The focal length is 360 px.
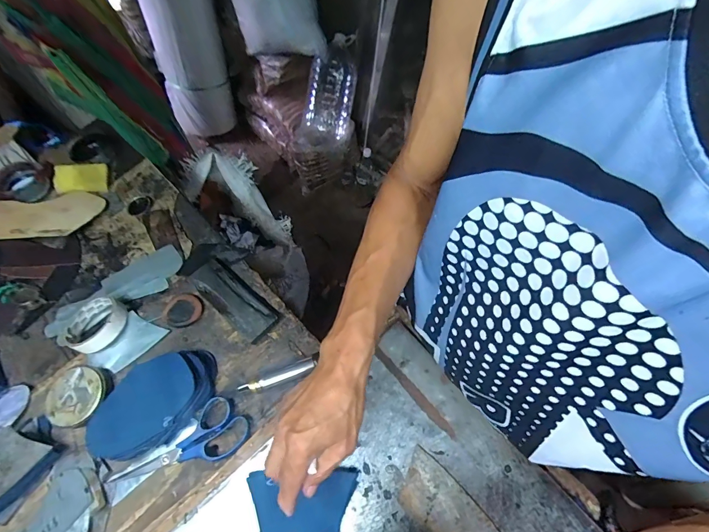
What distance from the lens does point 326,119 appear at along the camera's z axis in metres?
1.522

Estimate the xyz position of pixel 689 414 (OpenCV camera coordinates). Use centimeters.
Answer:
(20.4, 9.0, 22.1)

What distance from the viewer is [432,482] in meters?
0.408

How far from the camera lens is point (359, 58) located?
150.5 cm

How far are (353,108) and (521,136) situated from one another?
148.3cm

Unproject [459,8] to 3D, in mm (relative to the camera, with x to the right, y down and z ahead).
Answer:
(68, -166, 234)

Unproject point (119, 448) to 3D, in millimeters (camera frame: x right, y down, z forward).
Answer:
(-284, 220, 439)

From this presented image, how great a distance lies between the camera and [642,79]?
0.155 m

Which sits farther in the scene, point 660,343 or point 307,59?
point 307,59

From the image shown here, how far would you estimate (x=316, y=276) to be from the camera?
1717 mm

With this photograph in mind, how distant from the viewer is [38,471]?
17.23 inches

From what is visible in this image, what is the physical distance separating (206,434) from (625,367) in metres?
0.452

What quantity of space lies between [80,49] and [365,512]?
830 millimetres

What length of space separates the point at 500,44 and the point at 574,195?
0.307 feet

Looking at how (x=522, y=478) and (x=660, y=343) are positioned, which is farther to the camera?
(x=522, y=478)

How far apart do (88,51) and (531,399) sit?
84.8 cm

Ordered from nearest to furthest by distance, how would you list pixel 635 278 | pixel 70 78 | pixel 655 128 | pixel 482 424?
pixel 655 128 < pixel 635 278 < pixel 482 424 < pixel 70 78

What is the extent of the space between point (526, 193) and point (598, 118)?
0.187ft

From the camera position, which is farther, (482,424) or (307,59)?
(307,59)

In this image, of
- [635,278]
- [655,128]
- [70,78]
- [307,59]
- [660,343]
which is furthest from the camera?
[307,59]

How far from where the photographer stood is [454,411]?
17.02 inches

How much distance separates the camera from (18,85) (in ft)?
2.331

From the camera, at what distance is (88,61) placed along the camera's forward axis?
635 millimetres
